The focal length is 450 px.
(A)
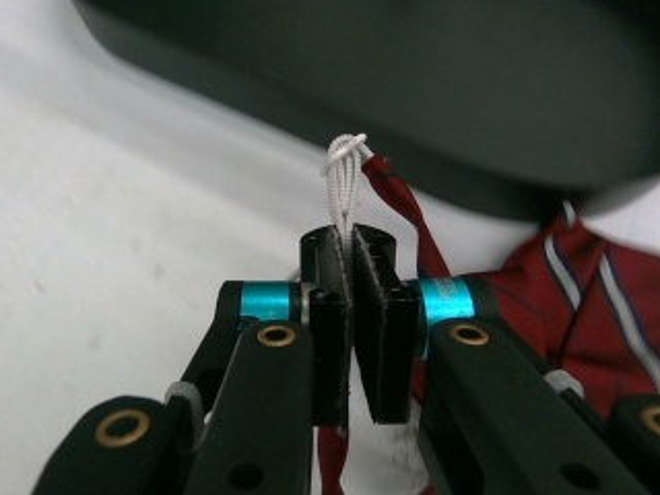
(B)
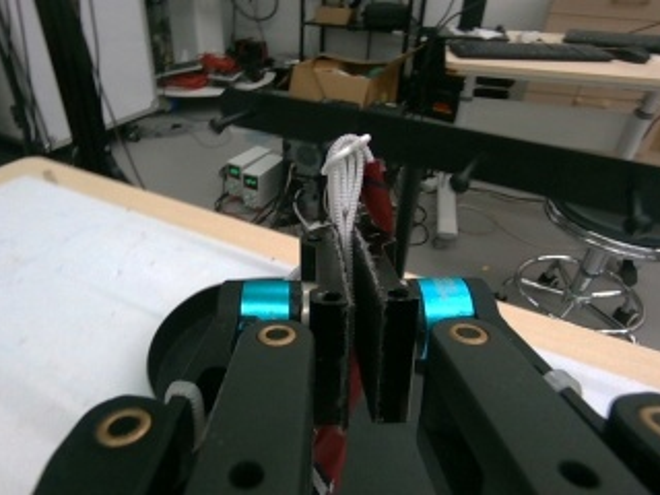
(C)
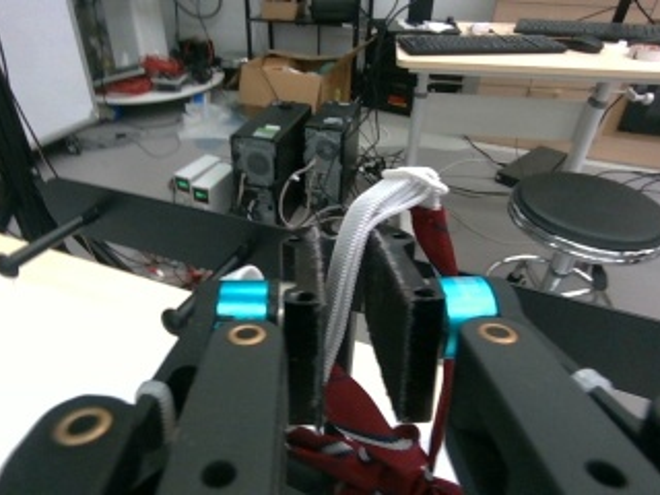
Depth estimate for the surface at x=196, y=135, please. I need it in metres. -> I'd say 2.35 m.
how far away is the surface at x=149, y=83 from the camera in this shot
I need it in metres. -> Approximately 2.55 m.
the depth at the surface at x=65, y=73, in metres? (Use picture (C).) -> Its depth is about 1.98 m.
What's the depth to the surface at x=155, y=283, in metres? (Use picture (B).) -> 0.41 m from the camera.
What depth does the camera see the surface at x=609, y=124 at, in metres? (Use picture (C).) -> I'd estimate 2.15 m.
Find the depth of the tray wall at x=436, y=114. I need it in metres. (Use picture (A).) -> 0.19 m or so.
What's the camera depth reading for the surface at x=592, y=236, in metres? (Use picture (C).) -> About 0.92 m.
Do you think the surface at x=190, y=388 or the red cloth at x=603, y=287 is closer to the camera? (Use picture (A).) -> The surface at x=190, y=388, I think.
